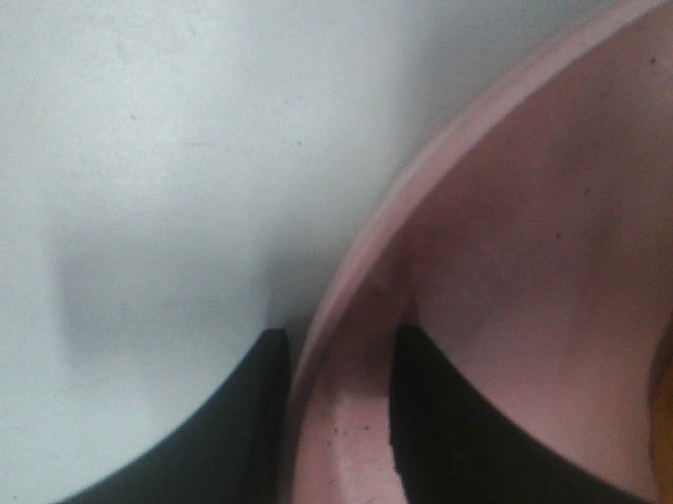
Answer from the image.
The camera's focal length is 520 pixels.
Give me the range from the camera to the pink plate near (526, 264). Measure in meters.
About 0.106 m.
Depth of the spot at (124, 453) from the viewer (meters)?
About 0.131 m.
How far does the camera sit from the spot at (494, 142) (meters)?
About 0.096 m.
depth of the spot at (146, 410) relative to the spot at (220, 400), how much more
Measure in meters.
About 0.042 m.
Let me know how far beyond the spot at (630, 86) the spot at (665, 384) sits along the viewing direction. Measure in meters.
About 0.027 m.
Less than 0.073 m between the lens and the spot at (204, 188)?
No.
Using depth, how far is the pink plate near (526, 264) from the spot at (146, 410) (meters)?
About 0.094 m.
